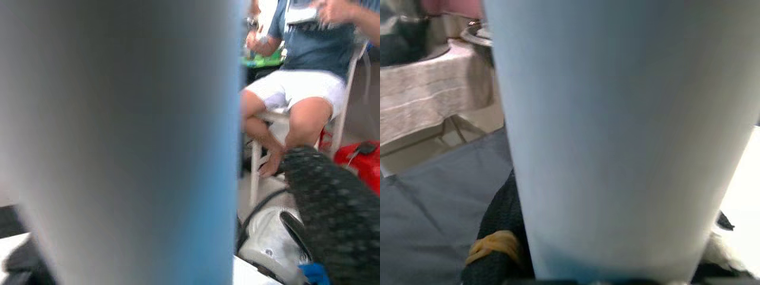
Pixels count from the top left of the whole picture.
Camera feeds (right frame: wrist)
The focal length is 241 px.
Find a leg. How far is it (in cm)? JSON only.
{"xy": [617, 136], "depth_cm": 4.4}
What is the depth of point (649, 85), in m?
0.040
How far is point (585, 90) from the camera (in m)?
0.042
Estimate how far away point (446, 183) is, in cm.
30.3
